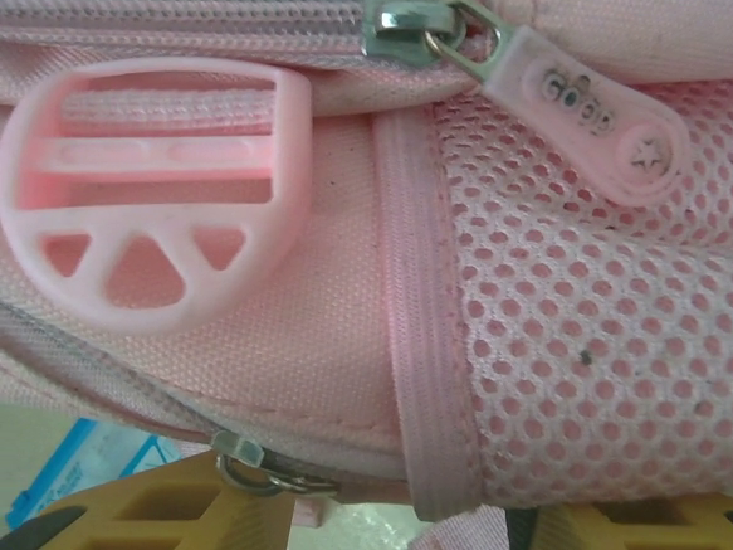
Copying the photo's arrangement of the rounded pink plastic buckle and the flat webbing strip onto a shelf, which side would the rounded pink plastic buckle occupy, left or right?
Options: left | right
left
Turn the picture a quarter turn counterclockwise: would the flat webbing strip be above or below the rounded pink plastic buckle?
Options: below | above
above
